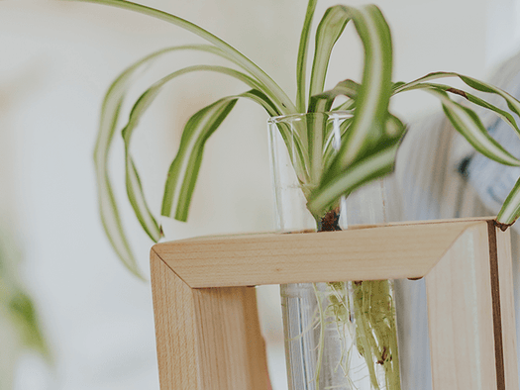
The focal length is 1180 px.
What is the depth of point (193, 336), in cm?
46.2
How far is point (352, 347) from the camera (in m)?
0.444
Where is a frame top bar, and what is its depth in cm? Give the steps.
Position in the image: (315, 254)
Edges: (152, 257), (484, 228)
Size in pixels = √((484 − 152)² + (257 − 228)²) = 333 px
Actual size ≈ 12.2 cm
Distance = focal length × actual size ÷ size in pixels = 1180 × 12.2 ÷ 333 = 43.2 cm
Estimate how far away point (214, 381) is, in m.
0.479
